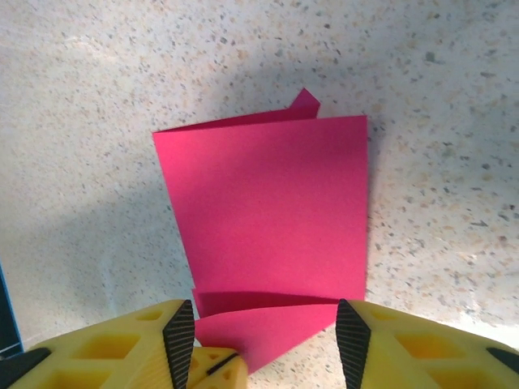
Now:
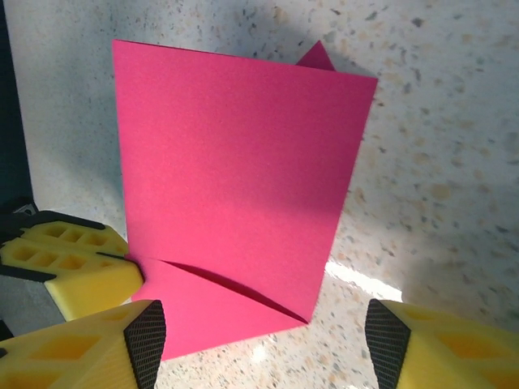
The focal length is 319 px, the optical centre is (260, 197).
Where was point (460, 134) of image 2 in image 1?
[373, 71]
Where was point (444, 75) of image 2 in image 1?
[352, 46]
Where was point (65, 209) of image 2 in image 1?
[63, 311]
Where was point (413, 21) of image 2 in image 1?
[325, 26]
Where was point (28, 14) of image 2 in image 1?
[2, 144]
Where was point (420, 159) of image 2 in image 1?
[358, 95]
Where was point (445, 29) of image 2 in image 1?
[343, 24]
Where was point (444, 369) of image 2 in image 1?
on the gripper
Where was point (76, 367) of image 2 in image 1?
on the gripper
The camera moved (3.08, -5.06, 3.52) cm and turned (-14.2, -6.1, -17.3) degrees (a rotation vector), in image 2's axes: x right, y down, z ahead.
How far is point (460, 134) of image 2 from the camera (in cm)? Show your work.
Same point in image 1: (373, 71)
Lens distortion: small
With the camera's turn undone = (373, 71) rotated by (14.2, 6.1, 17.3) degrees = (483, 14)
Shift in y = 14 - 134 = -120 px
Pixels from centre = 14 - 197 = -183 px
Depth = (focal length × move down - pixels from centre × move ahead) / shift = (319 × (-5.06) - (-183) × 3.52) / (-120) = (-1614.14 - (-644.16)) / (-120) = -969.98 / (-120) = 8.1 cm
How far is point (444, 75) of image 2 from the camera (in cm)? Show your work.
Same point in image 1: (352, 46)
Lens distortion: small
With the camera's turn undone = (352, 46) rotated by (14.2, 6.1, 17.3) degrees = (472, -26)
Shift in y = -26 - 75 = -101 px
Pixels from centre = -26 - 197 = -223 px
Depth = (focal length × move down - pixels from centre × move ahead) / shift = (319 × (-5.06) - (-223) × 3.52) / (-101) = (-1614.14 - (-784.96)) / (-101) = -829.18 / (-101) = 8.2 cm
